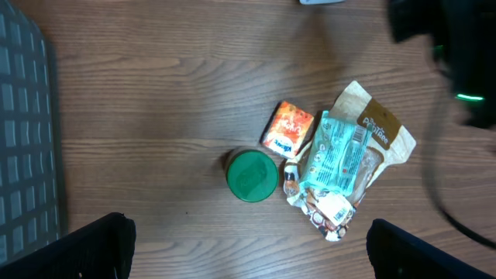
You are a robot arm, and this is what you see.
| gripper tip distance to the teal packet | 31 cm |
